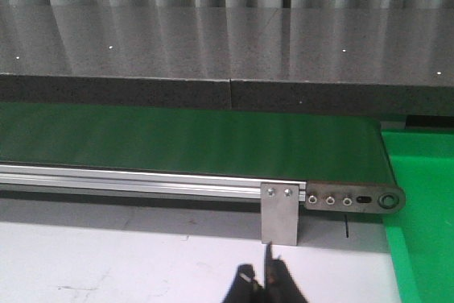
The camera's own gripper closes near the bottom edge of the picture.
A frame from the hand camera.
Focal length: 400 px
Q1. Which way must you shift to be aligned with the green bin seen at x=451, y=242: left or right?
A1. right

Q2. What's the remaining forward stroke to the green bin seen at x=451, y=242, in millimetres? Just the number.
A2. 235

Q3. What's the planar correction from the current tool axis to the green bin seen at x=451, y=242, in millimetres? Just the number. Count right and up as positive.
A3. 180, -112

